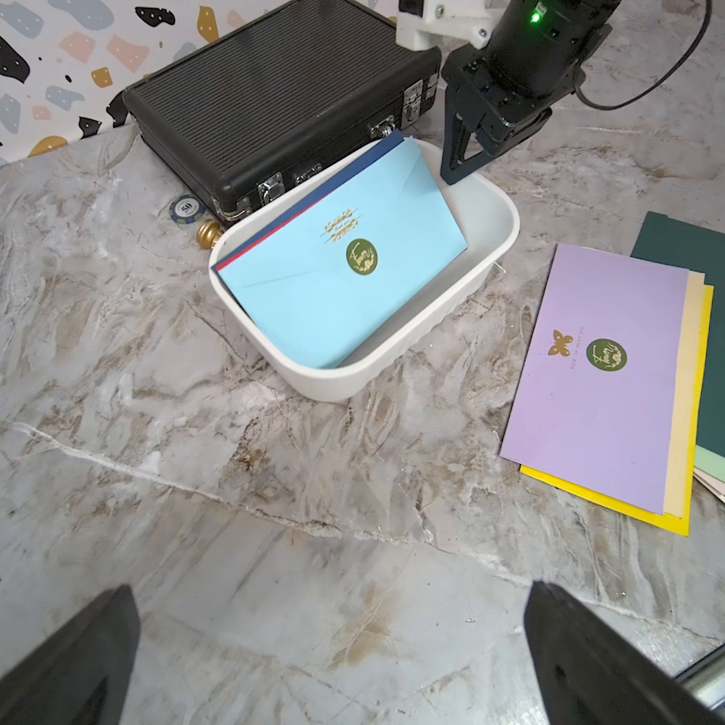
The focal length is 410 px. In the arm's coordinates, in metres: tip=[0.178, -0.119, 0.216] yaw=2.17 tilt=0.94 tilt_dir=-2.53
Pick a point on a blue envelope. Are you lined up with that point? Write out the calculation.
Blue envelope: at (342, 283)
Spot straight below the gripper: (337, 601)
Offset right in the image ≈ 0.005 m
Offset up in the image ≈ 0.215 m
Image right, in the arm's axes = (cos(yaw), sin(yaw)) = (cos(2.17), sin(2.17)) = (-0.564, 0.826)
Image up, in the arm's axes = (-sin(yaw), cos(yaw)) = (-0.826, -0.564)
Move = offset right × image right + offset up × image up = 0.005 × (-0.564, 0.826) + 0.215 × (-0.826, -0.564) = (-0.180, -0.117) m
Target = tip + move = (0.178, -0.119) + (-0.180, -0.117) = (-0.002, -0.236) m
Length of the move = √((-0.180)² + (-0.117)²) = 0.215 m
Lined up (within 0.02 m)? 0.215 ≥ 0.02, so no
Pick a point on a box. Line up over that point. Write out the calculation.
Box: at (337, 383)
Spot straight below the gripper: (337, 601)
Offset right in the image ≈ 0.000 m
Offset up in the image ≈ 0.135 m
Image right, in the arm's axes = (cos(yaw), sin(yaw)) = (cos(2.17), sin(2.17)) = (-0.564, 0.826)
Image up, in the arm's axes = (-sin(yaw), cos(yaw)) = (-0.826, -0.564)
Move = offset right × image right + offset up × image up = 0.000 × (-0.564, 0.826) + 0.135 × (-0.826, -0.564) = (-0.112, -0.076) m
Target = tip + move = (0.178, -0.119) + (-0.112, -0.076) = (0.066, -0.195) m
Length of the move = √((-0.112)² + (-0.076)²) = 0.135 m
Already lined up (within 0.02 m)? 0.135 ≥ 0.02, so no
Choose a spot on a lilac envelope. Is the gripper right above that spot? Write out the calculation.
Lilac envelope: at (600, 388)
Spot straight below the gripper: (337, 601)
Offset right in the image ≈ 0.218 m
Offset up in the image ≈ 0.145 m
Image right, in the arm's axes = (cos(yaw), sin(yaw)) = (cos(2.17), sin(2.17)) = (-0.564, 0.826)
Image up, in the arm's axes = (-sin(yaw), cos(yaw)) = (-0.826, -0.564)
Move = offset right × image right + offset up × image up = 0.218 × (-0.564, 0.826) + 0.145 × (-0.826, -0.564) = (-0.243, 0.098) m
Target = tip + move = (0.178, -0.119) + (-0.243, 0.098) = (-0.065, -0.021) m
Length of the move = √((-0.243)² + 0.098²) = 0.262 m
Lined up (within 0.02 m)? 0.262 ≥ 0.02, so no
